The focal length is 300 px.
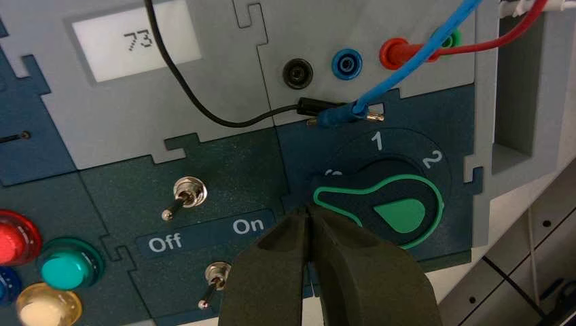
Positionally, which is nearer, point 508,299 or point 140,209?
point 140,209

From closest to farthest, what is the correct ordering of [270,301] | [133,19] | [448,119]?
[270,301] < [133,19] < [448,119]

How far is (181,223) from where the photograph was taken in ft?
0.52

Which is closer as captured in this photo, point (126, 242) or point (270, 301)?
point (270, 301)

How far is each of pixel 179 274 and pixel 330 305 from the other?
0.330 feet

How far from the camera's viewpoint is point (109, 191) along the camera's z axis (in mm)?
148

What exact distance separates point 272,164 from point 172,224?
0.06m

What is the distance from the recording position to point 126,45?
0.13m

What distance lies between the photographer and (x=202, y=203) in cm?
15.5

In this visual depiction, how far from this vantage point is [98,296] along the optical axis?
0.17 m

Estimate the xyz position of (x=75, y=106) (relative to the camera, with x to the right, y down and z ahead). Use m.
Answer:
(-0.097, -0.027, 0.133)

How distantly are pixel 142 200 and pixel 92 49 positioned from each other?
73 millimetres

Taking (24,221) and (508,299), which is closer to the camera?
(24,221)

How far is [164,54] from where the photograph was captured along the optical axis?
0.425 ft

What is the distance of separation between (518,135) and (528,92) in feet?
0.08

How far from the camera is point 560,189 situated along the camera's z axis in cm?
37.5

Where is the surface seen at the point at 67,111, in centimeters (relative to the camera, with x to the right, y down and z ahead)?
(-10.1, -2.5, 13.4)

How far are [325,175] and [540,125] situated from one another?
116 mm

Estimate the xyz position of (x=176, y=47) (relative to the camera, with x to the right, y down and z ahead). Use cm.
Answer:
(-4.9, -5.1, 12.9)

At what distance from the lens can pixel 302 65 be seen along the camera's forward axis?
13.3 centimetres

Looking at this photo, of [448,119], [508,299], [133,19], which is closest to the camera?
[133,19]

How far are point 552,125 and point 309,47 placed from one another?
0.443ft

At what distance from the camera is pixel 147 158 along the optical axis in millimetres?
144
